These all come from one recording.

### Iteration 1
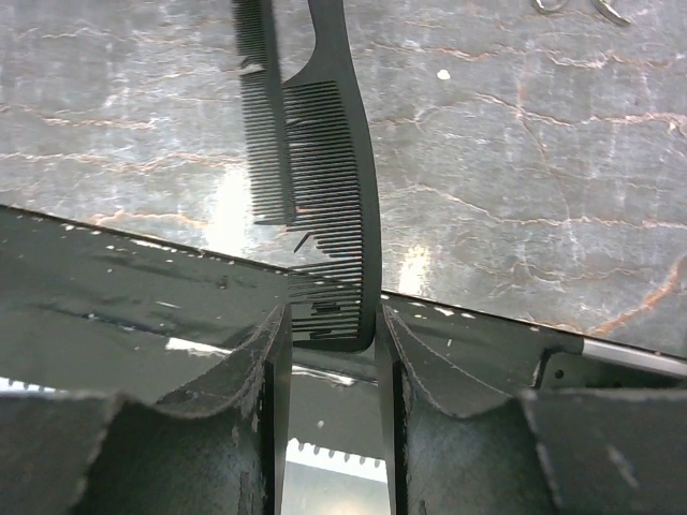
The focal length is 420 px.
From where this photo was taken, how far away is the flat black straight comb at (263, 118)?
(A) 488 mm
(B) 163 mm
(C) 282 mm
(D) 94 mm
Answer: (C)
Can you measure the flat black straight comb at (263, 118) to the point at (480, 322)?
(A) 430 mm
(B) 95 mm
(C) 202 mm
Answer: (C)

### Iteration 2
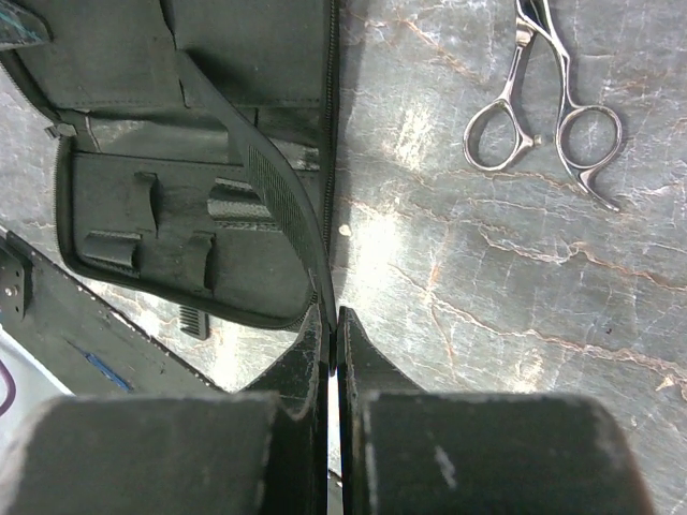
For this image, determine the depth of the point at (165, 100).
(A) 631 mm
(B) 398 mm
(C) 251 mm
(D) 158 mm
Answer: (C)
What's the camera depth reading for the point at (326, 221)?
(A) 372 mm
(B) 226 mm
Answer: (B)
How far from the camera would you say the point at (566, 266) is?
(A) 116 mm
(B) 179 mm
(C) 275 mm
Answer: (B)
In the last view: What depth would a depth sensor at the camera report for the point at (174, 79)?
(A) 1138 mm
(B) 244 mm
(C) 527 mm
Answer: (B)

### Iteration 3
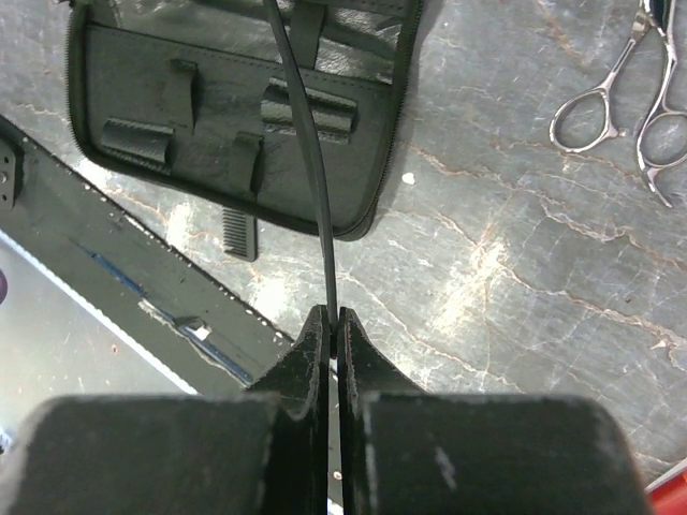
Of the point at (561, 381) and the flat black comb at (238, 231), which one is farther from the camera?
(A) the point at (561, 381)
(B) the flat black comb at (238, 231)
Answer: (B)
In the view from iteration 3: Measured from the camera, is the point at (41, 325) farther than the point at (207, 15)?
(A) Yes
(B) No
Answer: (A)
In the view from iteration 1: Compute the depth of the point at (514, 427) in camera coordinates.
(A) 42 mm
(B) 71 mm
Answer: (A)

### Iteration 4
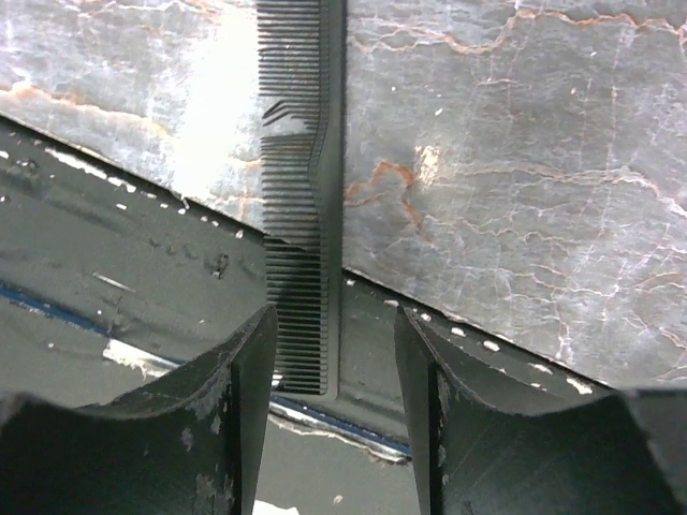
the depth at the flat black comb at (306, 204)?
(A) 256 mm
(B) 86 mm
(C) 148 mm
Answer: (C)
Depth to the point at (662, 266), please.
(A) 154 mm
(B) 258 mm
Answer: (A)
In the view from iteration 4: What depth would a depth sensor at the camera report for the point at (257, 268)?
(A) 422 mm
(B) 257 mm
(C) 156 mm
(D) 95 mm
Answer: (C)
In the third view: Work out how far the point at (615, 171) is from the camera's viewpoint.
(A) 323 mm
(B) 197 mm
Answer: (B)

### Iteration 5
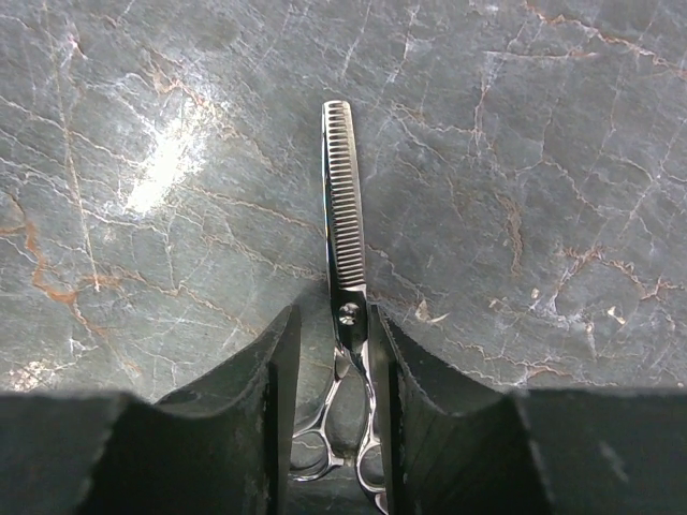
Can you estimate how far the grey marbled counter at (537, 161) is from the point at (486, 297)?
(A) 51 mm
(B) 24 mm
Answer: (A)
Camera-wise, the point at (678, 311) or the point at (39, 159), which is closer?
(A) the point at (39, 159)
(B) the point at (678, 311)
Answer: (A)
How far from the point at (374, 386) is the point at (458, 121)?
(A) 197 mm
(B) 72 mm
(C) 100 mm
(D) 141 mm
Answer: (C)
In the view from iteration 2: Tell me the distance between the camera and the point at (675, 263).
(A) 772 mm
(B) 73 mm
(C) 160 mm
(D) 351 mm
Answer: (C)
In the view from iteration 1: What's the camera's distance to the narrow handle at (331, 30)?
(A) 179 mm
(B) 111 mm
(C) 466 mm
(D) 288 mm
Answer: (A)
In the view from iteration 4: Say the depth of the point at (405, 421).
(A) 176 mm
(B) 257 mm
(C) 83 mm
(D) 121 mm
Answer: (A)
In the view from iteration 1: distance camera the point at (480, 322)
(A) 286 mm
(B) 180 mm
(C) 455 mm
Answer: (A)
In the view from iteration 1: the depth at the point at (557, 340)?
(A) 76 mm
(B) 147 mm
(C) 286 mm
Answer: (C)
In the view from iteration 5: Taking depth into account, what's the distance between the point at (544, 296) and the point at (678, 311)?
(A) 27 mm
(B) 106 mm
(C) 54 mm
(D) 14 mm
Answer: (C)
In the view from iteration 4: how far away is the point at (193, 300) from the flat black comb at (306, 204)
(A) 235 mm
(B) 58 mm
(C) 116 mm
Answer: (B)
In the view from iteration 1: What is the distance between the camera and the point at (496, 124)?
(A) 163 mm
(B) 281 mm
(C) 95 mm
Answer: (B)
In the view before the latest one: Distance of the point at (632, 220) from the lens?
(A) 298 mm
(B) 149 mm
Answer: (B)
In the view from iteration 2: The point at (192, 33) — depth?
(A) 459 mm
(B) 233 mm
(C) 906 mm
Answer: (B)
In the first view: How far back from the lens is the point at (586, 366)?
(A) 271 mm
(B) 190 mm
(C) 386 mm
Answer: (A)
